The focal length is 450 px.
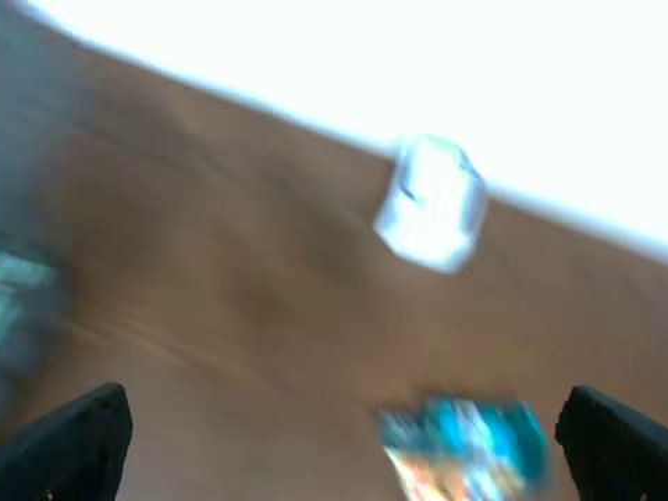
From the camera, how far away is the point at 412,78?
1.659 ft

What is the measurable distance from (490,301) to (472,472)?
0.679ft

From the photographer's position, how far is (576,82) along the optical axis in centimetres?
47.1

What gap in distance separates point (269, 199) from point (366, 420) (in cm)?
27.1

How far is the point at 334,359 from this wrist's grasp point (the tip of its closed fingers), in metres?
0.39

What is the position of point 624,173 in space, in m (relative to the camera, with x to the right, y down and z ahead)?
(0.369, -0.098, 0.564)

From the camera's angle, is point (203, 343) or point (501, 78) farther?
point (501, 78)

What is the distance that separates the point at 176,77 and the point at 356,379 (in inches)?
16.95

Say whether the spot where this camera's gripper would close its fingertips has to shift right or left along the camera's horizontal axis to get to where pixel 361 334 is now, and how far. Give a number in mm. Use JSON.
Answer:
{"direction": "right", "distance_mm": 29}

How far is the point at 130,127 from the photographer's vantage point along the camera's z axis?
532 millimetres

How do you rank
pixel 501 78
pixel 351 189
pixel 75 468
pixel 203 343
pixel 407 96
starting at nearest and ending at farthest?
pixel 75 468
pixel 203 343
pixel 501 78
pixel 407 96
pixel 351 189

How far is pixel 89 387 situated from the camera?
0.40m

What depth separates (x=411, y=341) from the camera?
1.669 feet

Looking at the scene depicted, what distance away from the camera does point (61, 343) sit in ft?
1.34

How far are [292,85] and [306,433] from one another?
393 mm

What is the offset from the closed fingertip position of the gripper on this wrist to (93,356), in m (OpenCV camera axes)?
(-0.218, 0.062, 0.315)

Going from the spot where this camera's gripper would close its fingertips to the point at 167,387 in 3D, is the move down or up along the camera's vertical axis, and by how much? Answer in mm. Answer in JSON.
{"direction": "down", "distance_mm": 92}

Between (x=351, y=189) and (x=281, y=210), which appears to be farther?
(x=351, y=189)

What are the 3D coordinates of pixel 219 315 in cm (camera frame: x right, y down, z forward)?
(-11.6, 6.6, 46.1)

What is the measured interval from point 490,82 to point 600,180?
217 millimetres

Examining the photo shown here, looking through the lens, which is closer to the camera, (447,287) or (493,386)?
(493,386)

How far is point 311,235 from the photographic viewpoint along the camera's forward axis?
1.756ft

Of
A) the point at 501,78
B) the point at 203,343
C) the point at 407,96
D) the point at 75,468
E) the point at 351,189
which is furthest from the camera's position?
the point at 351,189

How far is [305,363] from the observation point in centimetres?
46.4

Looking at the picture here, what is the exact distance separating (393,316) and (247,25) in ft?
1.18

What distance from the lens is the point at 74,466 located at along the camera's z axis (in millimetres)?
80

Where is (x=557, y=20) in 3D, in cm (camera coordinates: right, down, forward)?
(21.3, -21.9, 42.3)
